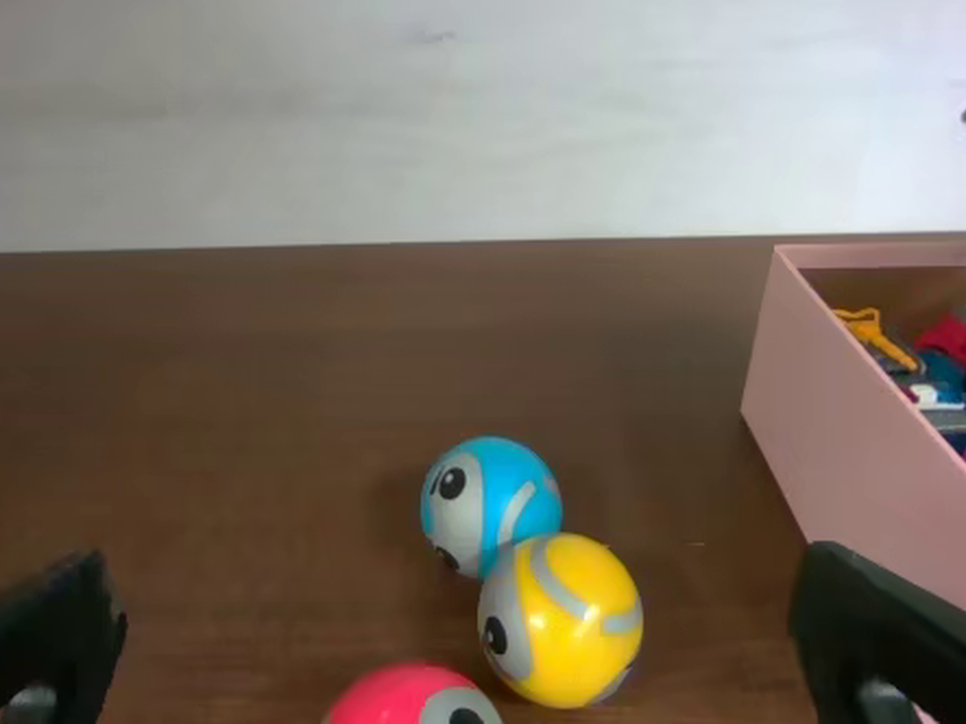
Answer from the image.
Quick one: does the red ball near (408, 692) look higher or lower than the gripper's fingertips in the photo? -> Lower
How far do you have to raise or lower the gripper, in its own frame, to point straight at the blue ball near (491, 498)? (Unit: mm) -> Down 107 mm
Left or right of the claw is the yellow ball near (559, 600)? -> Right
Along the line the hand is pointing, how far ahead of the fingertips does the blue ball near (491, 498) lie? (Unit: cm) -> 14.9 cm
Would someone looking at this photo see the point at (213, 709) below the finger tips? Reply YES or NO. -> YES
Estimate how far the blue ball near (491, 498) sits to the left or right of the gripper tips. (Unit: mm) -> Right 12 mm
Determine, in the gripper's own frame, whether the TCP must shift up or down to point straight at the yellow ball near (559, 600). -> Down
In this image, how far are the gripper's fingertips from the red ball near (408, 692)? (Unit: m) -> 0.130 m
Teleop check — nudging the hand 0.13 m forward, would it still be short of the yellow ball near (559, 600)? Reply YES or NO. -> NO
